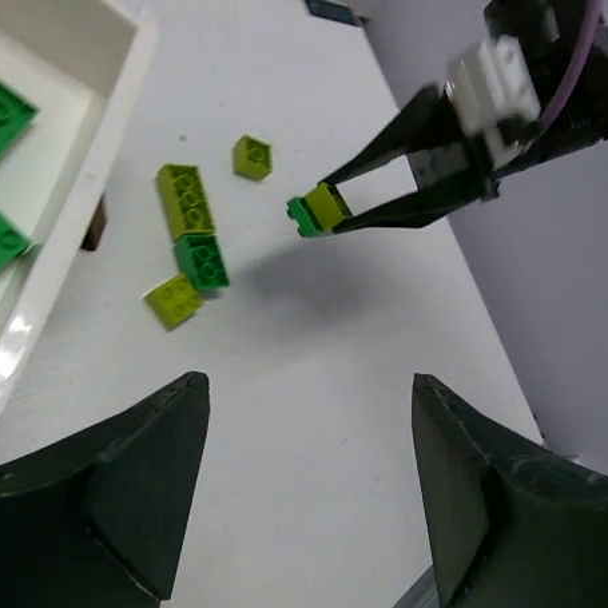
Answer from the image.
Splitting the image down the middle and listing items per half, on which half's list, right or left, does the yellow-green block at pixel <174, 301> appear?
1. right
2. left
2

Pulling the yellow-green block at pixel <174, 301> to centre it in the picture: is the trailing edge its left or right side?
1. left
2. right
1

